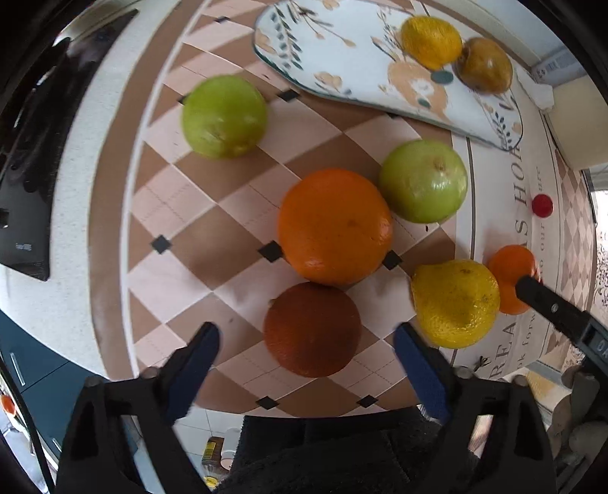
[request] How much distance separates the camera from the surface at column 372, row 246?
a) 0.11 meters
b) 0.20 meters
[reply] a) 0.11 meters
[request] Say whether the surface at column 123, row 196 is located less than 0.25 meters from the camera that shot this.
a) Yes
b) No
[reply] a) Yes
[request] Which is the closer of the two, the surface at column 337, row 171 or the surface at column 264, row 434?
a) the surface at column 264, row 434
b) the surface at column 337, row 171
[reply] b) the surface at column 337, row 171
[request] Let me check the distance from the surface at column 337, row 171 to the surface at column 123, row 196.
a) 0.08 meters
b) 0.17 meters
[reply] b) 0.17 meters
[request] What's the depth of the surface at column 454, row 130 in this frame?
a) 0.13 meters
b) 0.21 meters
[reply] a) 0.13 meters
